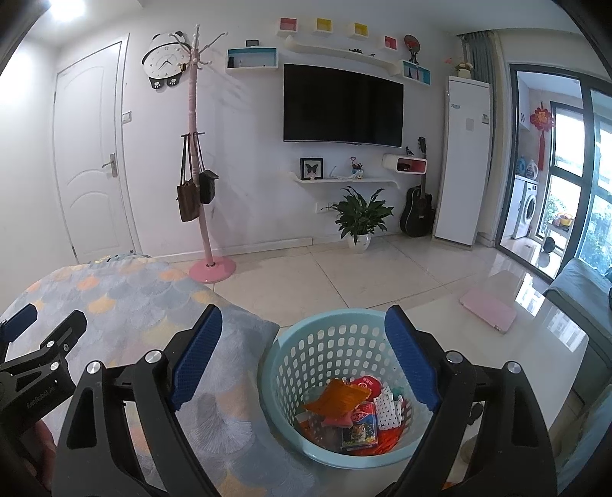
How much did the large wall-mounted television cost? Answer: The photo can't show what the television cost, so I can't tell.
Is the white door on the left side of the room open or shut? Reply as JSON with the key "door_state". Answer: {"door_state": "shut"}
Tell me the distance from the camera to the light-blue laundry basket located at 283,367. (in m) Answer: 0.3 m
Check whether the distance from the camera to the wall television located at 342,105 exceeds 0.6 m. Yes or no? Answer: Yes
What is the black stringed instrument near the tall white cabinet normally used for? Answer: It is a guitar, normally used for playing music.
